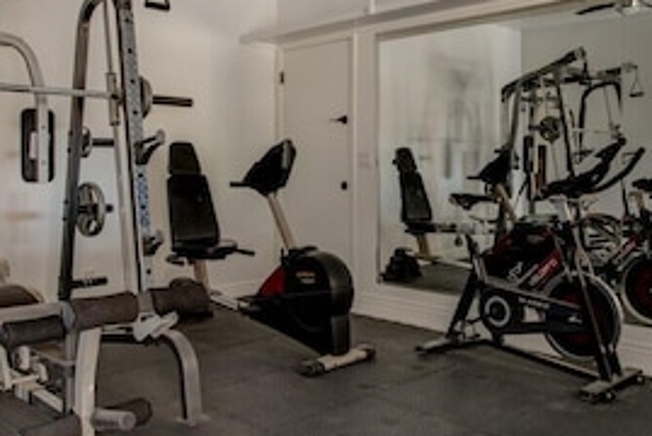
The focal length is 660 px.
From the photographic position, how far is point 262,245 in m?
5.89

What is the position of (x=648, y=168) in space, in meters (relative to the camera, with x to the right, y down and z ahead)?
(2.08, -0.33, 4.14)

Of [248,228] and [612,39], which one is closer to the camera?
[612,39]

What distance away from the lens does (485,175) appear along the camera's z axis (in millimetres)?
4507

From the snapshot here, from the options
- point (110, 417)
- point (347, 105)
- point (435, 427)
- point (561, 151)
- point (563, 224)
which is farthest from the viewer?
point (347, 105)

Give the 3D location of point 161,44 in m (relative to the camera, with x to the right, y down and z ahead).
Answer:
(-1.27, -1.36, 5.17)

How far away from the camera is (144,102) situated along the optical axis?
3.00 metres

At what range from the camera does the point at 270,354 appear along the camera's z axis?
418 cm

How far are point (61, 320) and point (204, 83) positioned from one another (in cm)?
339

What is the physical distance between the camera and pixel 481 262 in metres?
3.95

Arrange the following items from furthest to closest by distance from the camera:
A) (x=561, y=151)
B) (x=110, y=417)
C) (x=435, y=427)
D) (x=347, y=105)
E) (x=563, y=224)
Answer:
(x=347, y=105), (x=561, y=151), (x=563, y=224), (x=435, y=427), (x=110, y=417)

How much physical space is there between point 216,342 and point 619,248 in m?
2.63

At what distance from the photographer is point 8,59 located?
175 inches

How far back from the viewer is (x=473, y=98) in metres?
4.99

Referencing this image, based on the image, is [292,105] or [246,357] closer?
[246,357]

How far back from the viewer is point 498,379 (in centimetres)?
364

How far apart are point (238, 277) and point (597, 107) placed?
3.22 meters

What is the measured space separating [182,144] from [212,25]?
119 centimetres

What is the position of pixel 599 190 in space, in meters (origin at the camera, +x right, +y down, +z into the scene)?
(1.63, -0.17, 3.83)

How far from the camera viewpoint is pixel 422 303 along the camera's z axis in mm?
4820

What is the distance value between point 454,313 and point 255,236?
7.10 ft

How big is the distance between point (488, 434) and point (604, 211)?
1743 mm

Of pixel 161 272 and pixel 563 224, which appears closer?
pixel 563 224
